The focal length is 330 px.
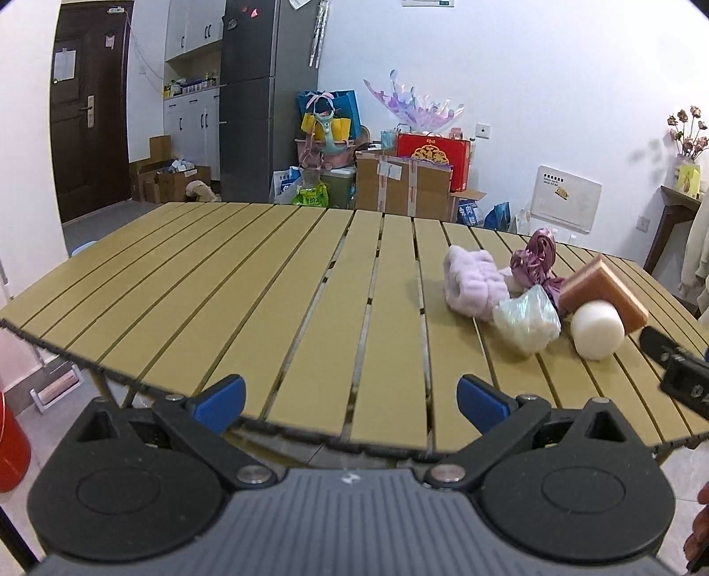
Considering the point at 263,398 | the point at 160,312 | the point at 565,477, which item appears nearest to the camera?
the point at 565,477

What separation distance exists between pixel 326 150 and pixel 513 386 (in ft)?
6.610

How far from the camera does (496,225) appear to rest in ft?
5.791

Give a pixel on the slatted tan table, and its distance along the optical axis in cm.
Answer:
[274, 283], 38.7 cm

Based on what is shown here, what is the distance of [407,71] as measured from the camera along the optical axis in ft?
6.062

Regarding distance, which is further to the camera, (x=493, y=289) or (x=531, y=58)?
(x=531, y=58)

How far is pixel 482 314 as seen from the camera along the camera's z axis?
31.3 centimetres

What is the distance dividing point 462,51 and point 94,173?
10.477 ft

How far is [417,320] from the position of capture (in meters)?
0.336

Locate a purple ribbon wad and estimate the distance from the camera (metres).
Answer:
(534, 261), 0.370 metres

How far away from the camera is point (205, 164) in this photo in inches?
103.54

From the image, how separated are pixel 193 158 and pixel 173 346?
304.3 centimetres

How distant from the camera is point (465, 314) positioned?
0.323 meters

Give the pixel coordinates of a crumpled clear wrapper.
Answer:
(527, 322)

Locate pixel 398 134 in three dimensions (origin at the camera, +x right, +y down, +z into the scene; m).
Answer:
(0.241, -0.837, 1.669)

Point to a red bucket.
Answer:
(9, 447)

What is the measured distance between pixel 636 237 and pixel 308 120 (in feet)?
7.393

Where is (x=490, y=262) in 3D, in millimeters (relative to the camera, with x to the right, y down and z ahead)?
(154, -30, 354)

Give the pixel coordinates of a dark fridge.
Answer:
(265,110)

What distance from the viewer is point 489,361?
0.282m

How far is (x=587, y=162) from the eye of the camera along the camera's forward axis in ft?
5.039

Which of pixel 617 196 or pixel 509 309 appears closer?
pixel 509 309

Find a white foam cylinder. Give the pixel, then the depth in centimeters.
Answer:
(596, 327), 26.3 centimeters
